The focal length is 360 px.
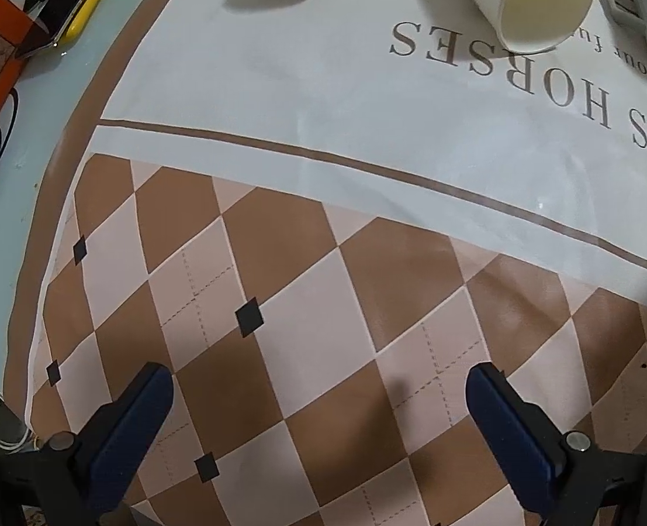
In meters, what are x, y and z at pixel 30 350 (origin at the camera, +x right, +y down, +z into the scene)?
(-0.209, 0.063, 0.186)

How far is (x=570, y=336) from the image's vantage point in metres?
0.15

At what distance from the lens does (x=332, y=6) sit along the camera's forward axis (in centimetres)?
18.7

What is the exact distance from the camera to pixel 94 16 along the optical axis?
22.7 centimetres

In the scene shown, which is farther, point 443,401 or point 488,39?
point 488,39

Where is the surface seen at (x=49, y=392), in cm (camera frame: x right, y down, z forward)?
(-18.6, 8.9, 17.9)

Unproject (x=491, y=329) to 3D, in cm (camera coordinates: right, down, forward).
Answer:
(7.9, 3.1, 15.2)

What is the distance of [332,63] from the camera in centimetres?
18.1

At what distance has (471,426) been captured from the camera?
0.483ft

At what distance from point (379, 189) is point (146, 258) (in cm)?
12.9

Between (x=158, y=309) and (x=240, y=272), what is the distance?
51mm

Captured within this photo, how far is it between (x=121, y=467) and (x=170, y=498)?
13.0cm

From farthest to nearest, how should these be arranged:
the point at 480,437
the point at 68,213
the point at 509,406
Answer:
the point at 68,213, the point at 480,437, the point at 509,406

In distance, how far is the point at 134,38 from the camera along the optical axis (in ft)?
0.68

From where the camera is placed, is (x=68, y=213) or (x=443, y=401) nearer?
(x=443, y=401)

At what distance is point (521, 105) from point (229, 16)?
0.644 ft

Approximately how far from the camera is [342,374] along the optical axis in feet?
0.52

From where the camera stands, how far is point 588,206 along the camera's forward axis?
15.2cm

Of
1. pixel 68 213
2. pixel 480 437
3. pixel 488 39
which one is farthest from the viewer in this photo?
pixel 68 213

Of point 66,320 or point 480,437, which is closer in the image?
point 480,437

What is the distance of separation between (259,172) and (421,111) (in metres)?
0.09

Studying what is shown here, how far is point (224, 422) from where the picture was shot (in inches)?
6.42

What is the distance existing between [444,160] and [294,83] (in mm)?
92
